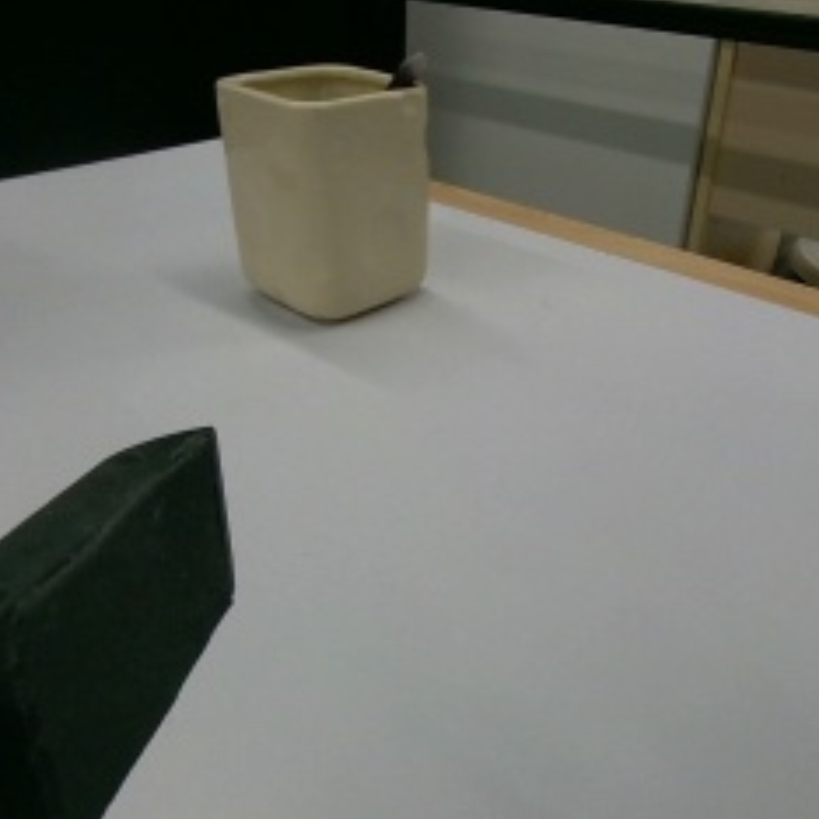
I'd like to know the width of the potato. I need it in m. I can't spot any potato.
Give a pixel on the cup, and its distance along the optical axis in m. (327, 187), 0.344 meters
